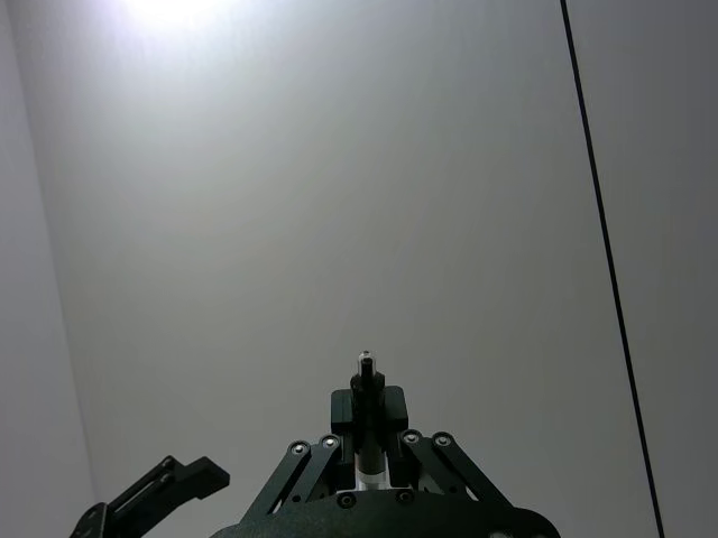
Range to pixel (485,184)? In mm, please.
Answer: Approx. 462mm
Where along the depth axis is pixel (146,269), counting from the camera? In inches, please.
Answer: Approx. 28.3in
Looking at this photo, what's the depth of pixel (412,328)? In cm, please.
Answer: Approx. 51.5cm
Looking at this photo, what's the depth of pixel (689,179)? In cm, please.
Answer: Approx. 37.2cm
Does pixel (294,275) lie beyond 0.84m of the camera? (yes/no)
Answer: No
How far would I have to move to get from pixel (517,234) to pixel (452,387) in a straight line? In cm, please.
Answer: Approx. 18.3cm
